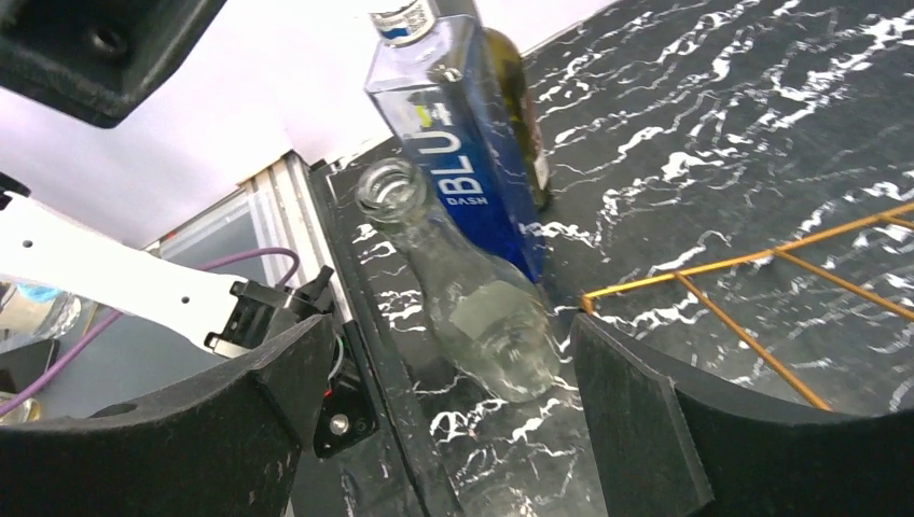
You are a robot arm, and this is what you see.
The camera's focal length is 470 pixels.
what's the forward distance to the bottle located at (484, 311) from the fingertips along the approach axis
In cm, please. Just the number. 7.9
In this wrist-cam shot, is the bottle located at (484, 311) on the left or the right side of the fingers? right
